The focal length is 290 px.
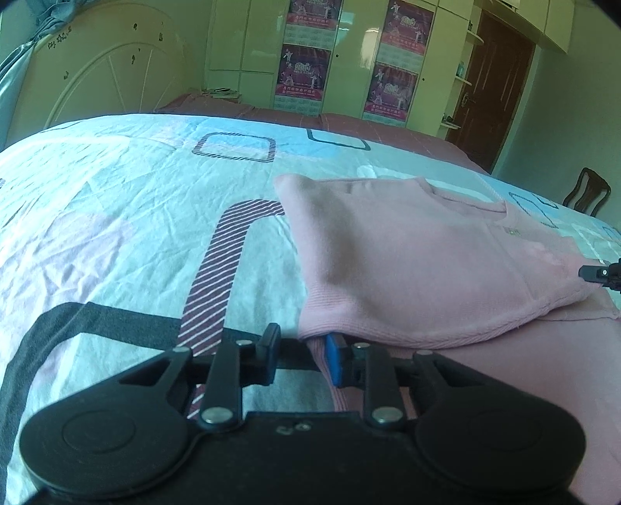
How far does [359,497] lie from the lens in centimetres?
3.7

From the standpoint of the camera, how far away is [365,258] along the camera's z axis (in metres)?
0.206

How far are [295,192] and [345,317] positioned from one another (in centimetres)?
14.5

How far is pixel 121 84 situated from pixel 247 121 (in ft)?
2.963

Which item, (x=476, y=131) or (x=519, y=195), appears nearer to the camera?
(x=519, y=195)

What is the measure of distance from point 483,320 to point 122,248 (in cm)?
26.7

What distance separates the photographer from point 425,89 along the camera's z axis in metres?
1.998

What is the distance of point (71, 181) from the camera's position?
0.748ft

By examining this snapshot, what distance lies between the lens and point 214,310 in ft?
0.530

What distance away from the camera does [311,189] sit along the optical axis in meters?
0.266

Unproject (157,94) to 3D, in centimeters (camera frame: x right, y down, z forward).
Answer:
(-77.9, -90.6, 119.4)

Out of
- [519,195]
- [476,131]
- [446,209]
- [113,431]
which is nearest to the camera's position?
[113,431]

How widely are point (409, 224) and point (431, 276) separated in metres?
0.069

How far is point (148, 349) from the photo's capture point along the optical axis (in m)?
0.131

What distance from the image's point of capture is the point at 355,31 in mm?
1694

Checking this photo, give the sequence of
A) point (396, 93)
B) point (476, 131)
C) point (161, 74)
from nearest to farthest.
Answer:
point (161, 74) → point (396, 93) → point (476, 131)

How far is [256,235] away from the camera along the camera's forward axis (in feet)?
0.731

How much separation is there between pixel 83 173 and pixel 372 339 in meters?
0.334

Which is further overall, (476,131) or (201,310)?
(476,131)

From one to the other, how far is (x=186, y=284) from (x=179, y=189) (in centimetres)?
12.9

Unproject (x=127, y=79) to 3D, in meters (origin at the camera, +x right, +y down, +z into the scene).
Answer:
(-0.754, -0.791, 0.870)

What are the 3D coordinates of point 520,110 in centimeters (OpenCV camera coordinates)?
(256.7, -182.4, 232.9)

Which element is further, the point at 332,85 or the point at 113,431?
the point at 332,85
